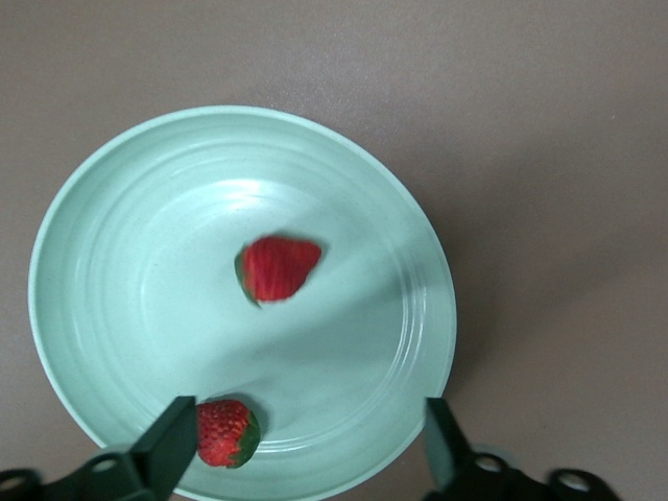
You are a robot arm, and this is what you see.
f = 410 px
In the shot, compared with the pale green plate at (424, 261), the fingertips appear lower.
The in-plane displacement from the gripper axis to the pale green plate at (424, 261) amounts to 50 mm right and 58 mm up.
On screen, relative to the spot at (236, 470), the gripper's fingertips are higher.
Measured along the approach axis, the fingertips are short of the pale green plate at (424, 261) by 24 mm.
